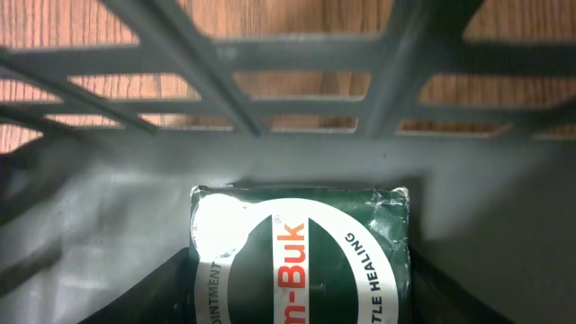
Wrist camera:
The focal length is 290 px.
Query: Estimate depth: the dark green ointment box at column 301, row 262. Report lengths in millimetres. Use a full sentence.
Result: The dark green ointment box at column 301, row 262 lies at roughly 74 millimetres from the camera.
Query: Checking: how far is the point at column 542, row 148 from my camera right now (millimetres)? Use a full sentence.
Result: The camera is separated from the point at column 542, row 148 by 89 millimetres.
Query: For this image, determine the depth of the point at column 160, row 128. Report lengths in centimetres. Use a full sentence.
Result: The point at column 160, row 128 has a depth from the camera of 9.5 centimetres.
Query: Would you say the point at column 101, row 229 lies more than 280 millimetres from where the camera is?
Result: nope
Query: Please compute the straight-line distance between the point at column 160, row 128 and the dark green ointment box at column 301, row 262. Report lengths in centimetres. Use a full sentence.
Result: Between the point at column 160, row 128 and the dark green ointment box at column 301, row 262, the distance is 6.1 centimetres.
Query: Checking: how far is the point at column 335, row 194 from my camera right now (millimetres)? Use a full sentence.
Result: The point at column 335, row 194 lies at roughly 76 millimetres from the camera.
